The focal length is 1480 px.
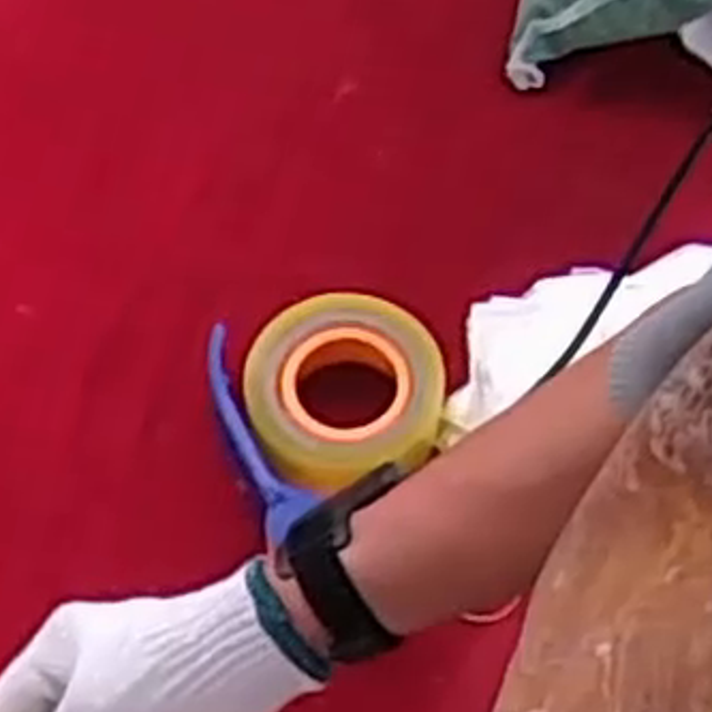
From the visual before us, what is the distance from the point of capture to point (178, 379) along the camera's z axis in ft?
2.90

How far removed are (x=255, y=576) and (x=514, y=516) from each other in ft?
0.38

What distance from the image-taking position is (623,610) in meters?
0.38

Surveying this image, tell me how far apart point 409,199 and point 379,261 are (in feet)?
0.14

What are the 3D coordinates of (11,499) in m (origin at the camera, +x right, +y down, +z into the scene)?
(-0.194, 0.081, 0.844)

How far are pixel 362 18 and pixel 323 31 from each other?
0.03 metres

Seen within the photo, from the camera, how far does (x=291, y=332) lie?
82.4 centimetres

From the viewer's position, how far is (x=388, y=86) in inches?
39.11

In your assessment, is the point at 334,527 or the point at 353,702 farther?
the point at 353,702

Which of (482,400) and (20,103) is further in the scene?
(20,103)

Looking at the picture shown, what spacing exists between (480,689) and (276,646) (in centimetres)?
17.5

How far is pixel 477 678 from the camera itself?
2.505ft

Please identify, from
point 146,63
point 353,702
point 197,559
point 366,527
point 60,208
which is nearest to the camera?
point 366,527

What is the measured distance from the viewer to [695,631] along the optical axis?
1.083 feet

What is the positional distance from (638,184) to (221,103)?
27.4 centimetres

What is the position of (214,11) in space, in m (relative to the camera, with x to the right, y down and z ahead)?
(-0.102, -0.248, 1.062)

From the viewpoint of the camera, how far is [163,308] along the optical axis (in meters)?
0.90

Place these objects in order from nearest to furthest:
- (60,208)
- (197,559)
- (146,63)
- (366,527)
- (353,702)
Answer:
1. (366,527)
2. (353,702)
3. (197,559)
4. (60,208)
5. (146,63)

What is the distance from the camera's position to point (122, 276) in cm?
90.8

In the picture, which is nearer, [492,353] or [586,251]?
[492,353]

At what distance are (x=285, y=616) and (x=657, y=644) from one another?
0.974 feet

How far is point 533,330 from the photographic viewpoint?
0.83 m

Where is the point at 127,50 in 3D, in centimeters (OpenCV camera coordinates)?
(-16.1, -21.5, 103.7)
